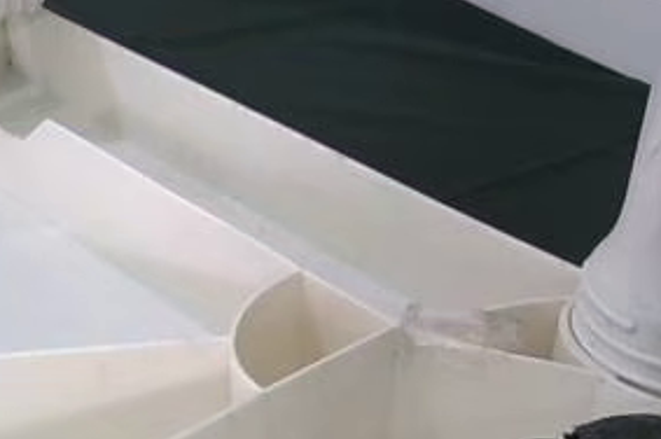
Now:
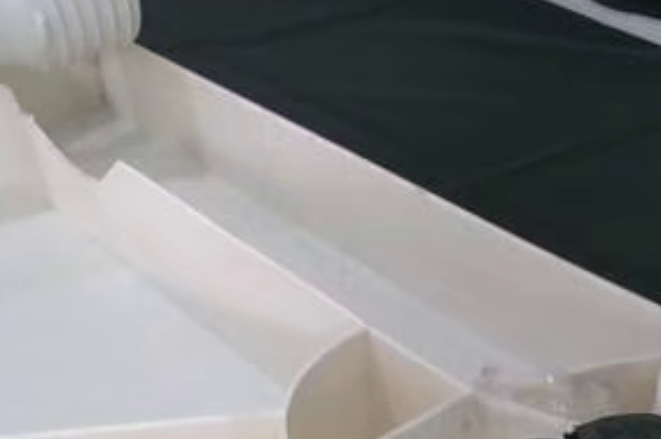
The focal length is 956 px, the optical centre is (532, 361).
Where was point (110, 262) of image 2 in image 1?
[33, 217]
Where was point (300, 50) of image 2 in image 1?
[201, 24]
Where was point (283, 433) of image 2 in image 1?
[232, 354]
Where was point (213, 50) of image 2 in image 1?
[114, 20]
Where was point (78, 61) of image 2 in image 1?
out of view
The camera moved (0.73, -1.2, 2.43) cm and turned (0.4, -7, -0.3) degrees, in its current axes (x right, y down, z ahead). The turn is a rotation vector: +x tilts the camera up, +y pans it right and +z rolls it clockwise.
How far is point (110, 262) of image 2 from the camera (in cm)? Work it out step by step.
In image 1: (33, 217)
Lens distortion: small
Without the rotation = (33, 217) rotated by (-0.4, 7, 0.3) degrees = (174, 229)
Shift in x = 174 - 110 = 64 px
Pixels from centre = 174 - 532 = -358 px
Depth = (focal length * move right - pixels from centre * move ahead) / shift = (956 * 0.73 - (-358) * 2.43) / 64 = (697.88 - (-869.94)) / 64 = 1567.82 / 64 = 24.5 cm
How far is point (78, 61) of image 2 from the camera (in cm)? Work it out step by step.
In image 1: out of view, so can't triangulate
Depth by eye ≈ 30.3 cm
